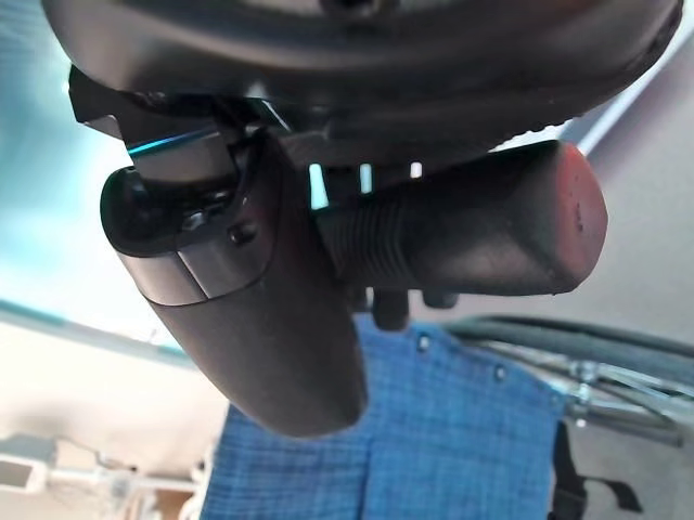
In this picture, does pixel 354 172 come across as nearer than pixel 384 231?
No

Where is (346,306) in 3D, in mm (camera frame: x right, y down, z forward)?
(0, 9, 82)

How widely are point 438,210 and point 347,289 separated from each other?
0.031 metres

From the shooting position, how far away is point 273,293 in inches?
2.41

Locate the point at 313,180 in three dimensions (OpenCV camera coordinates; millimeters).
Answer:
(-12, -32, 118)

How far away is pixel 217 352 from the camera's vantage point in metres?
0.067

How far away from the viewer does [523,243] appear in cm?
6.4

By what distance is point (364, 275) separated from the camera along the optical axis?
8.5cm

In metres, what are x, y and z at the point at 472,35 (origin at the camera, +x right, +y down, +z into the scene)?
(0.015, -0.028, 0.039)

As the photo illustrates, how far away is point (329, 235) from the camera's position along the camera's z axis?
0.291ft

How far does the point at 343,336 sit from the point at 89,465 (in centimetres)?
230.7

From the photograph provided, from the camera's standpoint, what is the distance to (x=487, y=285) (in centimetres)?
7.1

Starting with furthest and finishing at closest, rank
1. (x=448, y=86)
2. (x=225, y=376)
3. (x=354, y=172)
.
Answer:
1. (x=354, y=172)
2. (x=225, y=376)
3. (x=448, y=86)

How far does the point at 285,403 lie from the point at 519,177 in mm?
72

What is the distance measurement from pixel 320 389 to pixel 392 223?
0.142 feet

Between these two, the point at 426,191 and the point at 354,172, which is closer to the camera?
the point at 426,191

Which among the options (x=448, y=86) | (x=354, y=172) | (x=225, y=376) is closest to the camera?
(x=448, y=86)

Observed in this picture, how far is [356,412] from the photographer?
9.0 centimetres

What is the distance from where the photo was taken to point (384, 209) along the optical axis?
80mm

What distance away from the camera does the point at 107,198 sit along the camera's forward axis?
0.059 meters

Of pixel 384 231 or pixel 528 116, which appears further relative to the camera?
pixel 384 231

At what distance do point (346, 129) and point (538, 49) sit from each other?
1.19 inches
